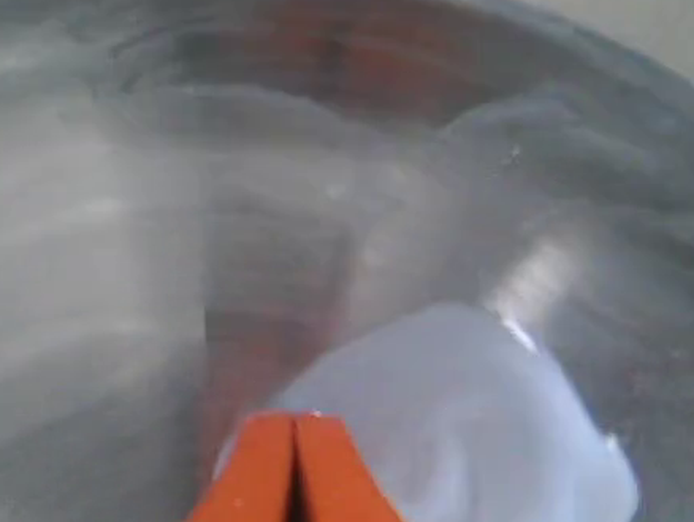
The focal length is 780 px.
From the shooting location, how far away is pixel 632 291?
0.129 meters

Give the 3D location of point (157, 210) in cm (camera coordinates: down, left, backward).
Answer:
(-0.8, 3.0, -12.2)

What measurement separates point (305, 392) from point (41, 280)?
0.149 feet

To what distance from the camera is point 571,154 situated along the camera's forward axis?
0.414 feet

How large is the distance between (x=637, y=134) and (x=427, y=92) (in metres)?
0.033

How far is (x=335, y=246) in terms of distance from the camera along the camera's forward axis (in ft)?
0.409

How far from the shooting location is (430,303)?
12.7 cm

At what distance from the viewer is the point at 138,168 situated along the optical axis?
12.1cm

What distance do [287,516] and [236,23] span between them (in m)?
0.072

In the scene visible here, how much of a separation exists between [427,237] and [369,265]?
0.010 m

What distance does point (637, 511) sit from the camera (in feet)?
0.433

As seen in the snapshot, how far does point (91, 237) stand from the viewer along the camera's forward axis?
4.75 inches

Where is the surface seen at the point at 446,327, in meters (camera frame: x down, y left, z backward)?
(0.011, -0.016, -0.128)

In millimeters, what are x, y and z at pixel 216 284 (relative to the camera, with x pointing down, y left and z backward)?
(4, 21, -123)

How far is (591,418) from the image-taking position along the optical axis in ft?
0.428

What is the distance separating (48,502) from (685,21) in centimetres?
12.7

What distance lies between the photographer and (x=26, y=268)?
0.393ft

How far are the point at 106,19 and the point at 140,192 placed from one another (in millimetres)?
26
